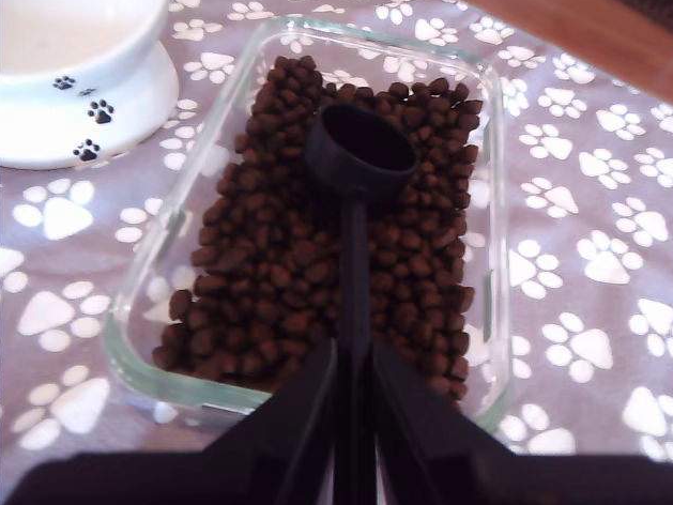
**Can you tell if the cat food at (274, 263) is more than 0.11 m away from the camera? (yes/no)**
yes

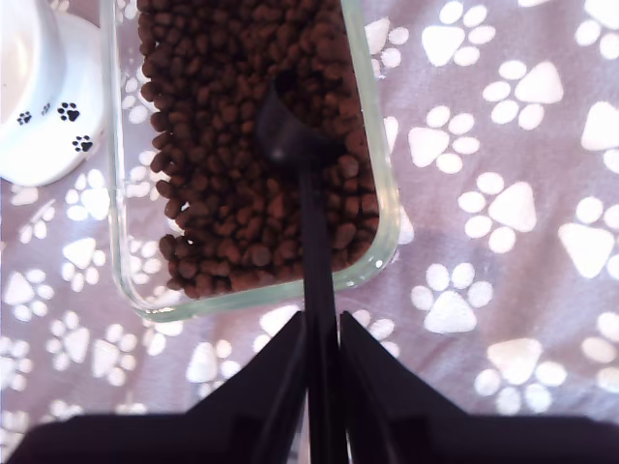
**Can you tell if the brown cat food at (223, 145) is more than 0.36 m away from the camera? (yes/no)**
no

